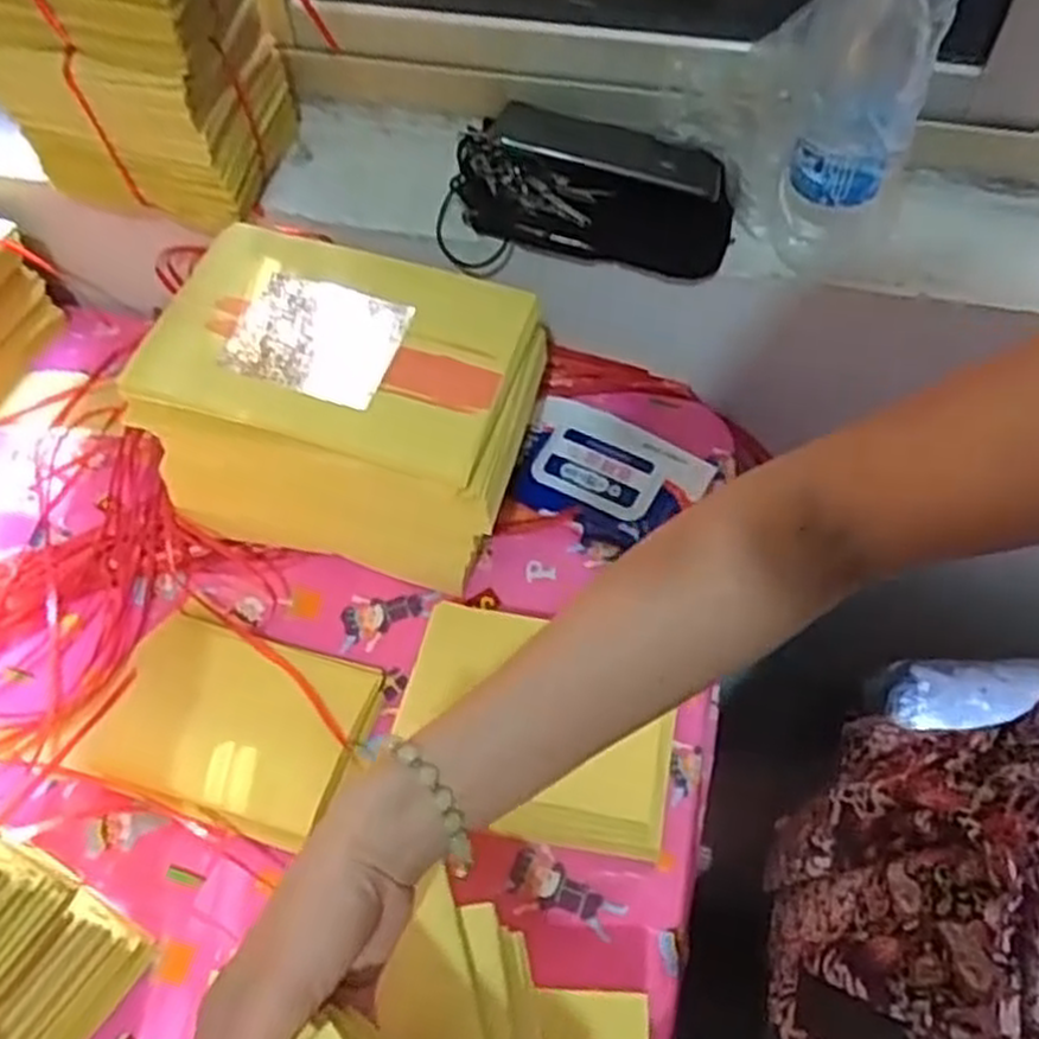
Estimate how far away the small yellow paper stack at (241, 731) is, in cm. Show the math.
Endpoints: (135, 652), (366, 737)
Physical size ≈ 17.0 cm
Size in pixels = sqrt((366 - 135)^2 + (737 - 652)^2) = 246 px
Focal length ≈ 920 px
Depth = focal length * physical size / size in pixels = 920 * 17.0 / 246 = 63.6 cm
